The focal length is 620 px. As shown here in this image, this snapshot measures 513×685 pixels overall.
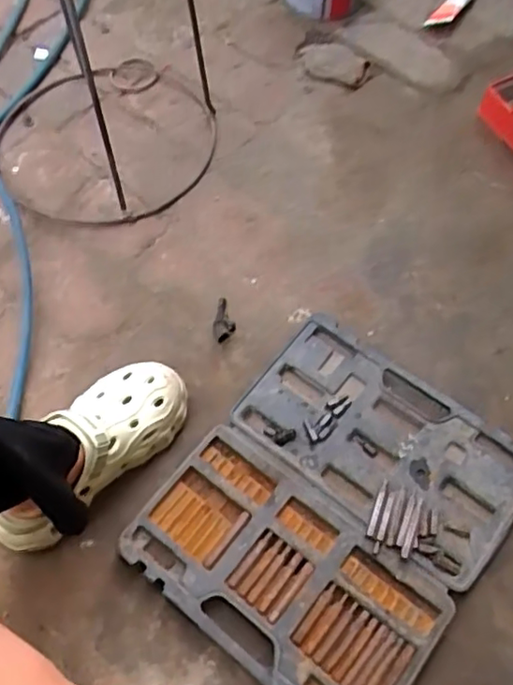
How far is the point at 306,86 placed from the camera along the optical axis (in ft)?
3.505

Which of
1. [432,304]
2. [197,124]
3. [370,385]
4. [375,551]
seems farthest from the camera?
[197,124]

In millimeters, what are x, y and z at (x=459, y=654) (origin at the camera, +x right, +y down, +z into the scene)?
(218, 335, 659)

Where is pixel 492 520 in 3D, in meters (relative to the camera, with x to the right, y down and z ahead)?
(0.269, 0.203, 0.705)

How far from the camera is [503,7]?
1.150 meters

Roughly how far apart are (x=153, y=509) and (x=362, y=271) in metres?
0.437

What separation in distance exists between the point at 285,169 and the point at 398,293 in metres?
0.278

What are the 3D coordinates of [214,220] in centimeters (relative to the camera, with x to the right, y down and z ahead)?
(-6.3, -18.2, 93.2)

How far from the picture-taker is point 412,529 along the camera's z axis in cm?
68.9

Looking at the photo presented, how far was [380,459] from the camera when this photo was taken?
2.432 feet

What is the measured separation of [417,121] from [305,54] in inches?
9.26

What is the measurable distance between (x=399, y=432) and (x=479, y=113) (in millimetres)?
563

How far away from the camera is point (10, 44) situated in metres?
1.110

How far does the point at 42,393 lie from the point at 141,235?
28.3 centimetres

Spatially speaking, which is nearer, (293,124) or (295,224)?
(295,224)

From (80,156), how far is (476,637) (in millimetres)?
876

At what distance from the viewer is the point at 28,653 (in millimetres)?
216

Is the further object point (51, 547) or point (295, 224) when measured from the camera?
point (295, 224)

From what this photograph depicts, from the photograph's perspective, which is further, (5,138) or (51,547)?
(5,138)

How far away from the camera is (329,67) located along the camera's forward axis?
1.080 meters

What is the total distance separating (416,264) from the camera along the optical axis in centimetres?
89.1

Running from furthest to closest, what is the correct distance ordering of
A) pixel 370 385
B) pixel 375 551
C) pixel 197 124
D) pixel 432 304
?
pixel 197 124, pixel 432 304, pixel 370 385, pixel 375 551

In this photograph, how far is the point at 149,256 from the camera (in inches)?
35.59
